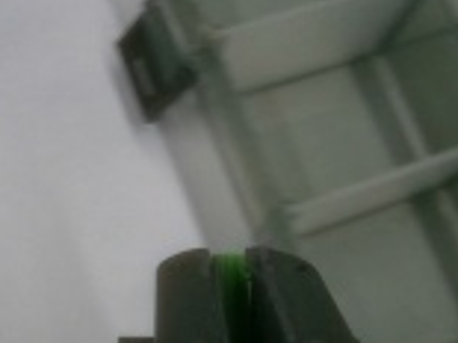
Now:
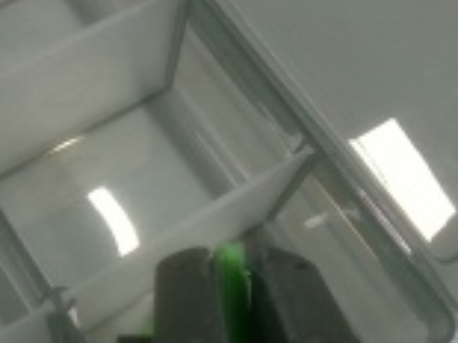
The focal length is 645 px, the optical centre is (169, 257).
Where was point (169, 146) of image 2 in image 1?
out of view
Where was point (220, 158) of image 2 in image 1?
out of view
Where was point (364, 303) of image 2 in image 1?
out of view
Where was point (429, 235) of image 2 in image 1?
out of view
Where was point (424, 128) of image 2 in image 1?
out of view
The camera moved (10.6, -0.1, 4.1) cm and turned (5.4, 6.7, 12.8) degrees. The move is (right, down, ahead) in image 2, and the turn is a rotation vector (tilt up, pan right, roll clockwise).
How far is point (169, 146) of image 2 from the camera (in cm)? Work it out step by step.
Same point in image 1: out of view, so can't triangulate
Estimated depth ≈ 17.8 cm
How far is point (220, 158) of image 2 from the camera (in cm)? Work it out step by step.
Same point in image 1: out of view, so can't triangulate
Estimated depth ≈ 17.9 cm
